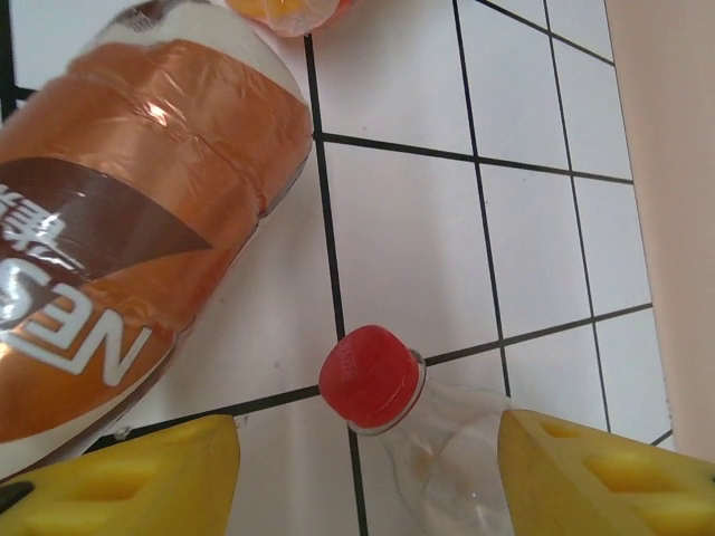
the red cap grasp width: 3 cm
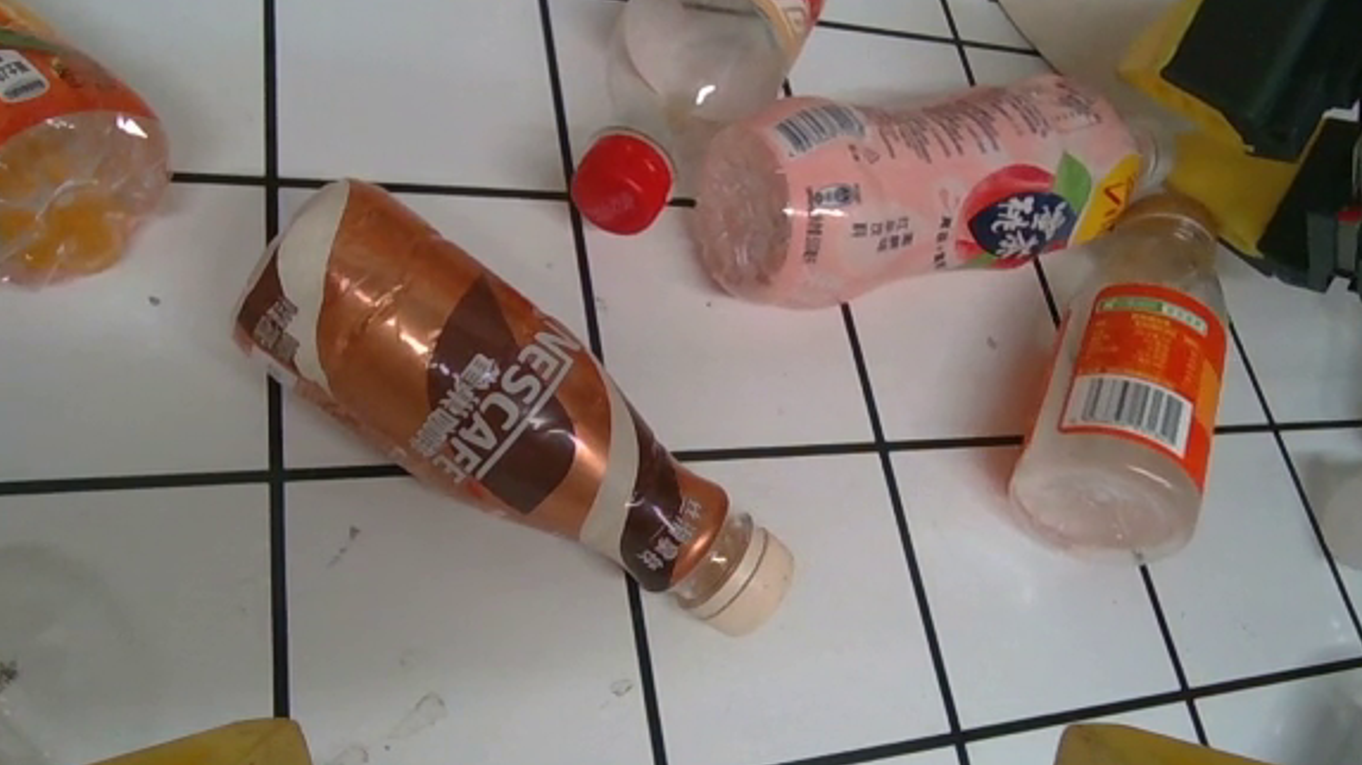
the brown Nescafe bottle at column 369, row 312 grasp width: 5 cm
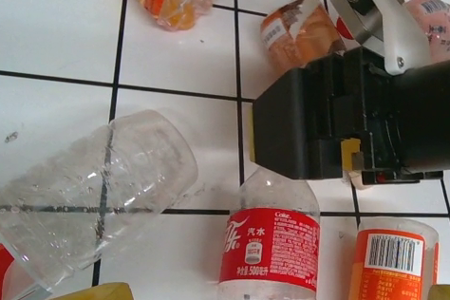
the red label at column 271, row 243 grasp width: 6 cm
